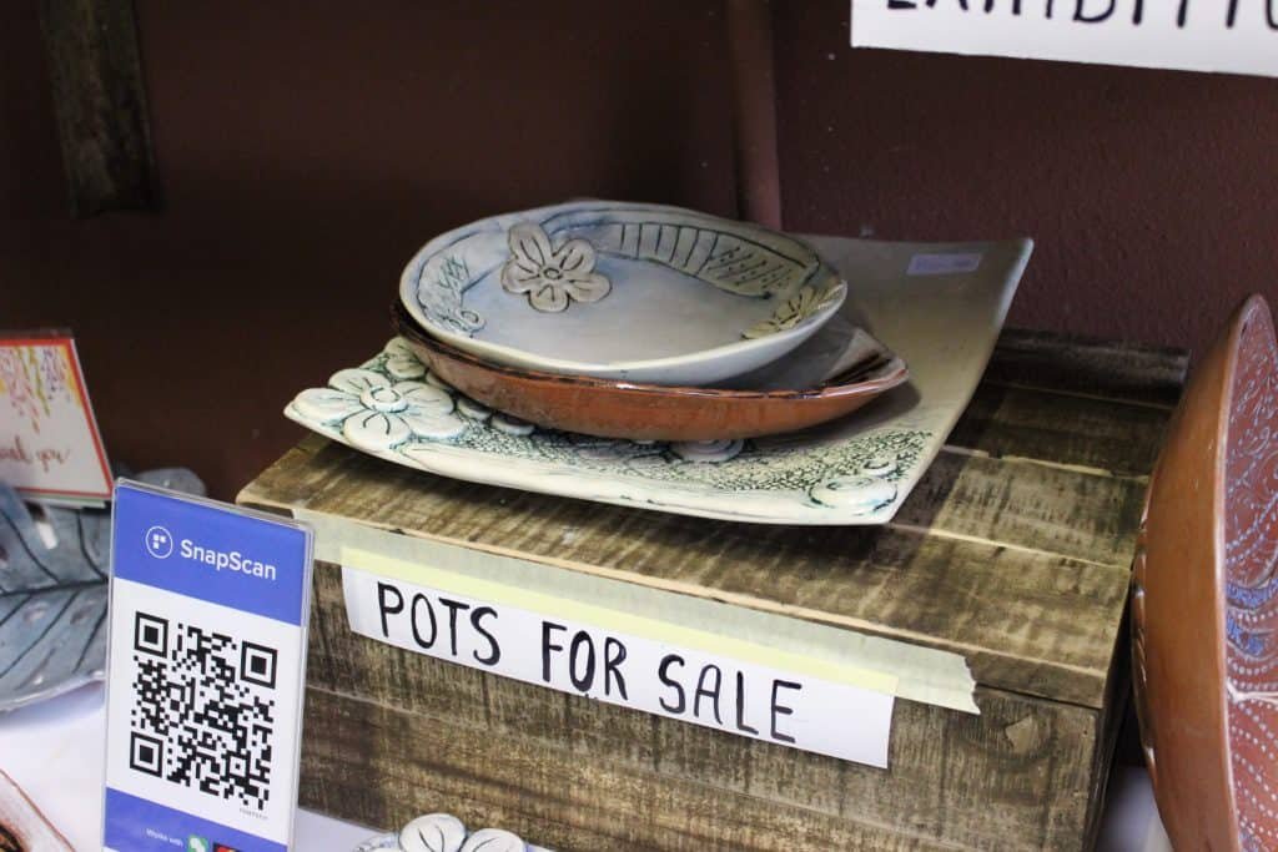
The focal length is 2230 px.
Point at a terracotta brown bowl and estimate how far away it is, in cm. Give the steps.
Position in the image: (649, 398)
Edge pixels: (416, 353), (899, 383)
Size in the image = √((899 - 416)² + (383 - 353)²) = 484 px
Actual size ≈ 26.2 cm
Distance from the camera = focal length × actual size / size in the image = 2230 × 26.2 / 484 = 120.7 cm
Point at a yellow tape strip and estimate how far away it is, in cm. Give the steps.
Position in the image: (614, 620)
Edge pixels: (341, 554), (894, 685)
Size in the image = √((894 - 341)² + (685 - 554)²) = 568 px
Actual size ≈ 30.4 cm
Distance from the camera = focal length × actual size / size in the image = 2230 × 30.4 / 568 = 119.4 cm
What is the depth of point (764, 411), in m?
1.190
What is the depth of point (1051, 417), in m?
1.343
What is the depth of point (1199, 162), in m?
1.431
